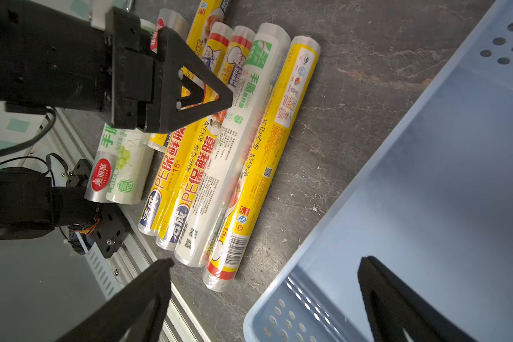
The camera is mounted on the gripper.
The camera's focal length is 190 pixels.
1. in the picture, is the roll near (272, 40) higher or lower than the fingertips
Higher
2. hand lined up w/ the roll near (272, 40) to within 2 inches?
No
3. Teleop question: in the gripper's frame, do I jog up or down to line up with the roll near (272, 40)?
Up
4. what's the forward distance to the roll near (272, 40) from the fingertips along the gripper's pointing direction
0.224 metres
